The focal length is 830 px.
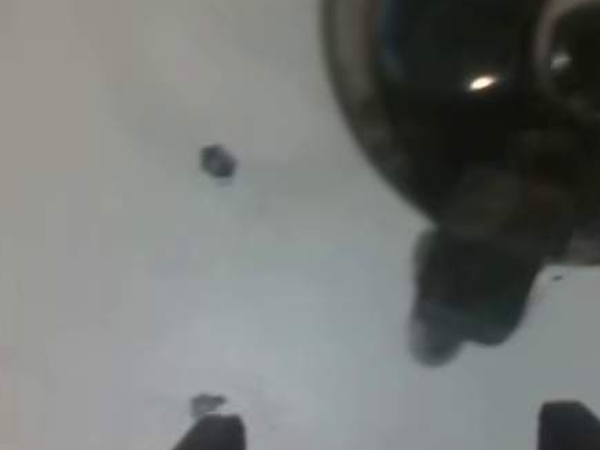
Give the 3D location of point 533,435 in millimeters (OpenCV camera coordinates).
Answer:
(63, 57, 224)

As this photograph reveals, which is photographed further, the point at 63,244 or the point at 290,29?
the point at 63,244

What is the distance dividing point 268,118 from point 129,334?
0.241 ft

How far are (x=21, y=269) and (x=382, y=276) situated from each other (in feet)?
0.33

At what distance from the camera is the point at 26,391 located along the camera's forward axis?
24.9cm

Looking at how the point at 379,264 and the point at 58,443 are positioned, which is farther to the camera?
the point at 58,443

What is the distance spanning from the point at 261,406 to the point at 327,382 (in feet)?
0.07

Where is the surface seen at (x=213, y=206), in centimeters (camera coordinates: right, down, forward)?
(-2.3, -0.5, 22.4)

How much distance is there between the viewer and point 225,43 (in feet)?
0.70

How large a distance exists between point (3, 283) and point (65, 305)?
18 millimetres

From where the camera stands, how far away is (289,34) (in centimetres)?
21.0

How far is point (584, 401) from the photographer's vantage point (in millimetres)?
219

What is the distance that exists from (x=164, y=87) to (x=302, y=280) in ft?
0.20

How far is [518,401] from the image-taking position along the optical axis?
0.22 metres

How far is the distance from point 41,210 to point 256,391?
7.7 centimetres

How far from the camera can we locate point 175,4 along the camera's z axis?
0.699 feet

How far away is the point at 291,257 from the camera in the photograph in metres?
0.22

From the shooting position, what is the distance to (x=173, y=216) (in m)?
0.23

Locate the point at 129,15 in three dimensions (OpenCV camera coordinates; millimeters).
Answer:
(-43, -53, 216)

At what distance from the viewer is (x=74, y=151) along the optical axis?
0.746ft
